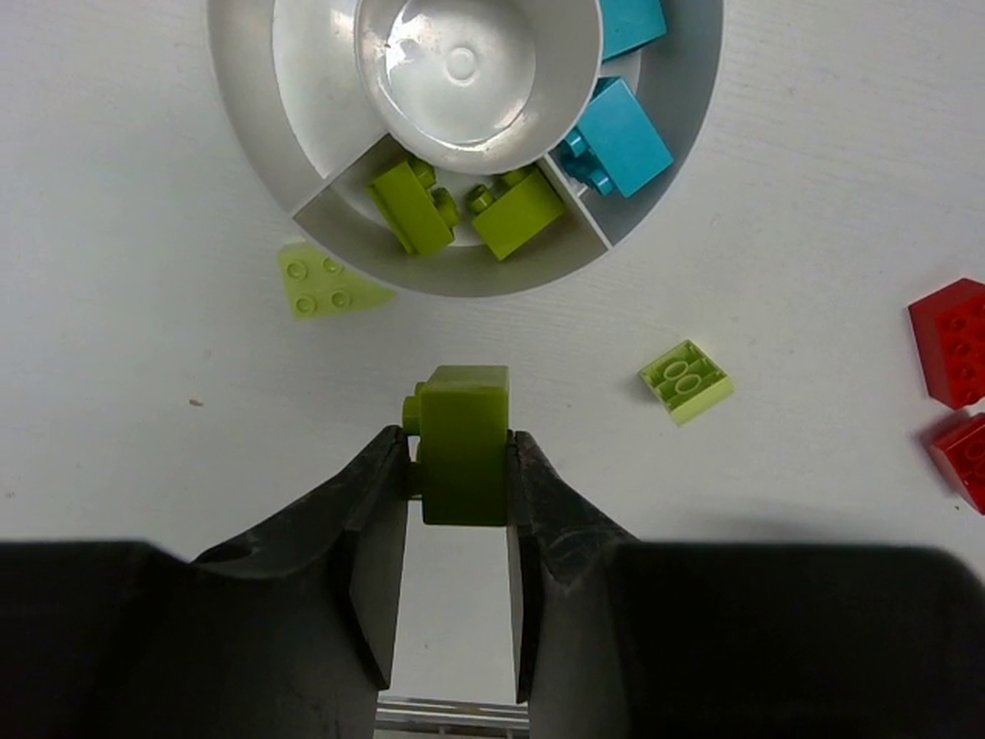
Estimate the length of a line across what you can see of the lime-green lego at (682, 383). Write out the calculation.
Physical size: about 3.0 cm
Endpoints: (661, 398), (713, 363)
Size in pixels = sqrt((713 - 661)^2 + (398 - 363)^2) = 63 px
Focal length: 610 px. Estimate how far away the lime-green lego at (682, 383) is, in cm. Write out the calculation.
Distance from the camera = focal length * physical size / size in pixels = 610 * 3.0 / 63 = 29.0 cm
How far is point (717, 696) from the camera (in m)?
0.029
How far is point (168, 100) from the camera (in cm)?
25.3
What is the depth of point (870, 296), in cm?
31.7
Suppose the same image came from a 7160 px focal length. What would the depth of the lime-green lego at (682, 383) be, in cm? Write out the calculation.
Distance from the camera = focal length * physical size / size in pixels = 7160 * 3.0 / 63 = 341.0 cm
